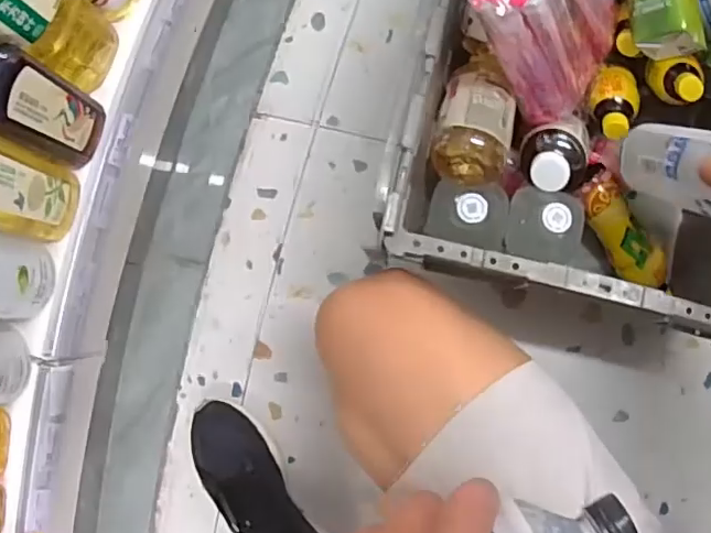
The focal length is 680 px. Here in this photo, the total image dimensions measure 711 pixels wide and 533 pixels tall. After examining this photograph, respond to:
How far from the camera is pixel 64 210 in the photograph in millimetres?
618

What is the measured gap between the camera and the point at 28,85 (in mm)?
507

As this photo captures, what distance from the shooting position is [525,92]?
0.653 metres

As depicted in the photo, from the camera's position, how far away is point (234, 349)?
0.890 metres

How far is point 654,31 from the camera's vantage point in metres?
0.662

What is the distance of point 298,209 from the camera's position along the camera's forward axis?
89.2 cm

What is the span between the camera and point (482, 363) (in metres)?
0.553

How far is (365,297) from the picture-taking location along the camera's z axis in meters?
0.607

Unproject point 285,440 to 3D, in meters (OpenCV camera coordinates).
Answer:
(-0.095, 0.227, 0.872)

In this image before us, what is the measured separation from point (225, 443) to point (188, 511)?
131mm

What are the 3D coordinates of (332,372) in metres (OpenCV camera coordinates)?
(-0.022, 0.096, 0.616)

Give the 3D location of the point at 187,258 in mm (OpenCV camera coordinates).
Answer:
(-226, -14, 897)

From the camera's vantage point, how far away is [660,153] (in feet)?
2.081
